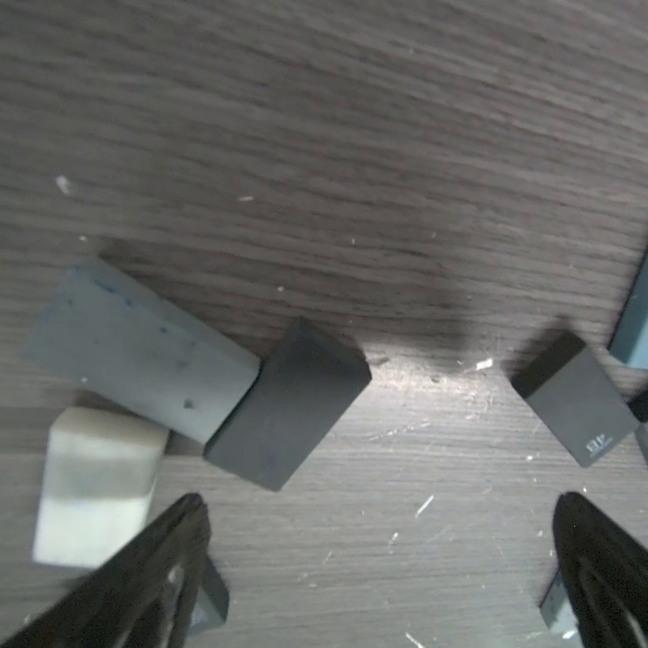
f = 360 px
Input: From the camera, how far is the grey-blue eraser located at (137, 352) in centimeters?
Output: 8.2
Input: How far do you reckon the dark eraser located at (289, 410) is from the white eraser located at (99, 481) in centimeters?
Output: 5.2
Input: So how long's the white eraser located at (99, 481) in centimeters?
Output: 4.5
